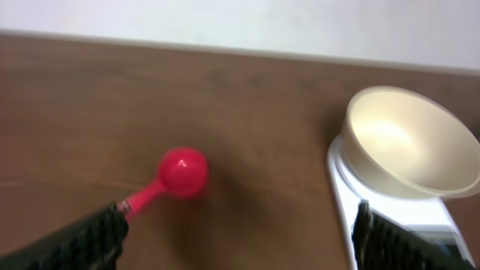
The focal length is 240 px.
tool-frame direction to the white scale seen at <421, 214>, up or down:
down
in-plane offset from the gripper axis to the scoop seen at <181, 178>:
left 8.0 cm, down 12.2 cm
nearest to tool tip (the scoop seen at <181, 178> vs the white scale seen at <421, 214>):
the scoop
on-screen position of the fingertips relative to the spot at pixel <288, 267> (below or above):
above
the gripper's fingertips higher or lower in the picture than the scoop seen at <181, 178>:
lower
